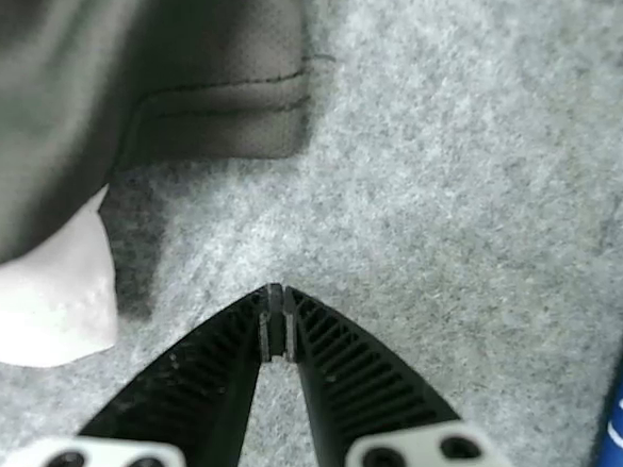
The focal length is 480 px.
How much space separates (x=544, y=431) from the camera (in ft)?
0.459

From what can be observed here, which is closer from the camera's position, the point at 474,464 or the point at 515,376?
the point at 474,464

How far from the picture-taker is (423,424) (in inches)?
3.19

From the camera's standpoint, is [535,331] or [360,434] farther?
[535,331]

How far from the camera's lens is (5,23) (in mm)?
77

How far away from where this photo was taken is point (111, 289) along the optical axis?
11.2 centimetres

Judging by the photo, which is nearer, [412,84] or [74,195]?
[74,195]

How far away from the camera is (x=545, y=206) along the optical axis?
125mm

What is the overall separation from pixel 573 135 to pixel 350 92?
0.056 meters

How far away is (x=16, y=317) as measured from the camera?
0.100 meters

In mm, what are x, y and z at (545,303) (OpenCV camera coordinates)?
(62, 19, 131)

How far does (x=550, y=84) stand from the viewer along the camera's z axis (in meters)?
0.117

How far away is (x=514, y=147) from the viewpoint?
121mm

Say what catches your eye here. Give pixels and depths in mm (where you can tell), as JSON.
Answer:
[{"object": "crumpled dark shirt", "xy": [133, 55]}, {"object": "white shirt", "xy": [49, 300], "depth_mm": 101}]

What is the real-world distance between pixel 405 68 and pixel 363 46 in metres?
0.011

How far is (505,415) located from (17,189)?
13.2 centimetres

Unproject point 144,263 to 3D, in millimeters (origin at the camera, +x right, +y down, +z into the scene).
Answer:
(-44, 8, 126)

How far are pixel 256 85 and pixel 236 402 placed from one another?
6.5 cm
